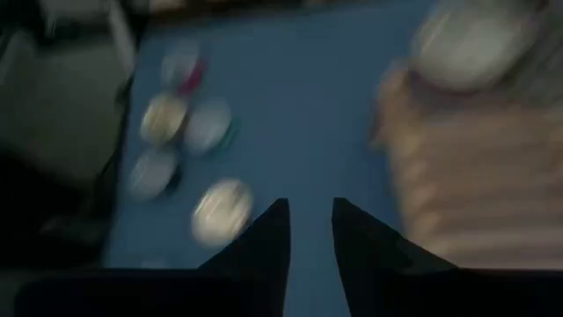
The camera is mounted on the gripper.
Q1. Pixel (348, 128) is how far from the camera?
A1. 510 millimeters

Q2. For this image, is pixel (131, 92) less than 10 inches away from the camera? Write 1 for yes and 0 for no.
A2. 0

